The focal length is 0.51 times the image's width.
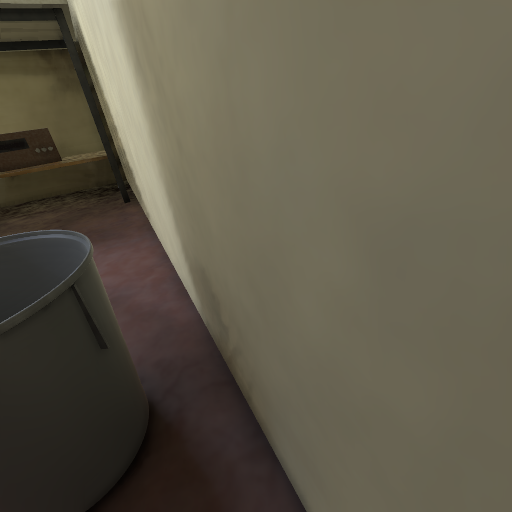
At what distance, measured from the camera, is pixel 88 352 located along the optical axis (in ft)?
0.88

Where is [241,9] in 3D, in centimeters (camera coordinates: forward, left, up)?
(10.6, 0.6, 9.5)

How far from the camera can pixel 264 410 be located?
316 millimetres

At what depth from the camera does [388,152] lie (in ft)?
0.23

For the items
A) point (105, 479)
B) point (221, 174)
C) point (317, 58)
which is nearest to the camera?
point (317, 58)

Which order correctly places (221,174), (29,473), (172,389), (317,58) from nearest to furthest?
(317,58) < (221,174) < (29,473) < (172,389)

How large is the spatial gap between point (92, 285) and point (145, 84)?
0.753 feet

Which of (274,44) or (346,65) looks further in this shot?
(274,44)

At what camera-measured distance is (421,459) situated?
99 mm

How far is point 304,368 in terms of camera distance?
16.8 cm

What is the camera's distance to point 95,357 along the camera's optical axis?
0.916 feet

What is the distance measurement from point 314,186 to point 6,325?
0.23 metres

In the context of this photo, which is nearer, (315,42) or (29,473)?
(315,42)

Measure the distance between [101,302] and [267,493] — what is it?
284 mm

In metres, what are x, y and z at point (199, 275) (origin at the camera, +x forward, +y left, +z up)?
(0.416, 0.086, -0.030)

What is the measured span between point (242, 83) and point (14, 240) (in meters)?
0.39

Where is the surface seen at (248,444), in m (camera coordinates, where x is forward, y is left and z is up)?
(0.357, 0.010, -0.245)

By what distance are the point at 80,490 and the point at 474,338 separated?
1.339 ft

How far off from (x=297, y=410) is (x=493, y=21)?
0.737 feet

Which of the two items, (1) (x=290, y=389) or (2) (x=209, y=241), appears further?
(2) (x=209, y=241)

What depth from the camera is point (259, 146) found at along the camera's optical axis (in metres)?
0.13

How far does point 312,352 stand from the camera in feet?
0.49

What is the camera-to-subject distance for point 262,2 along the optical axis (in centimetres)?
9.4
